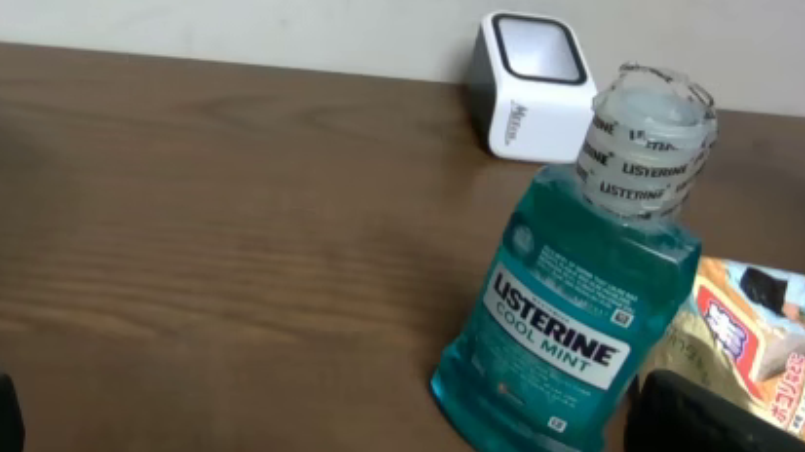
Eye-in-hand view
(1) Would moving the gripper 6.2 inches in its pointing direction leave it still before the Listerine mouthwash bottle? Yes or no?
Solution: no
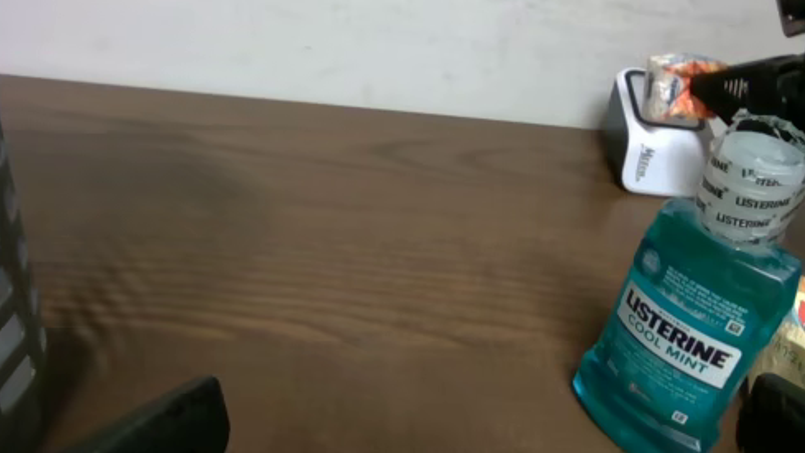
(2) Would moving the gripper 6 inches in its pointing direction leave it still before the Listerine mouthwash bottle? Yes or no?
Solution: no
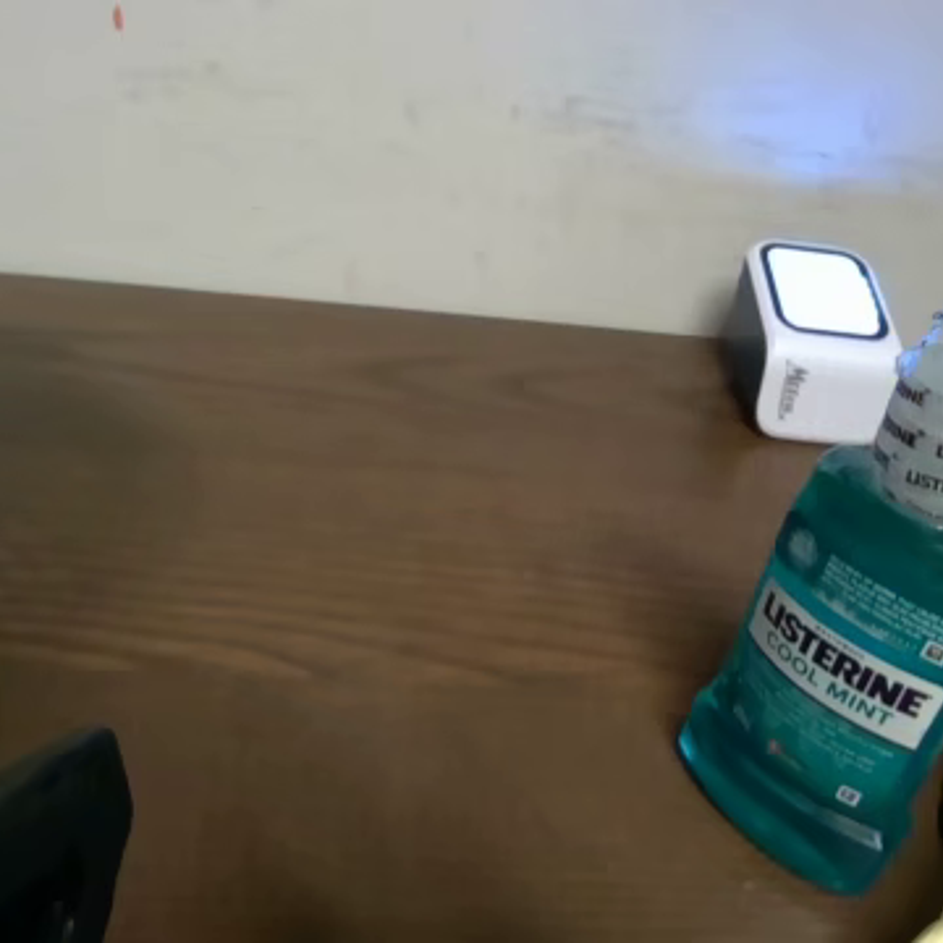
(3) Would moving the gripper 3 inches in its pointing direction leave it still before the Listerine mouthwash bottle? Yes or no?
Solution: yes
